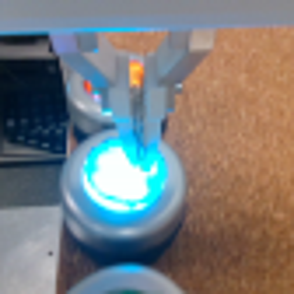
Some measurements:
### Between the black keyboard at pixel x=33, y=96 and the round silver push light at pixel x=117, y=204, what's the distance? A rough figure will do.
Around 199 centimeters

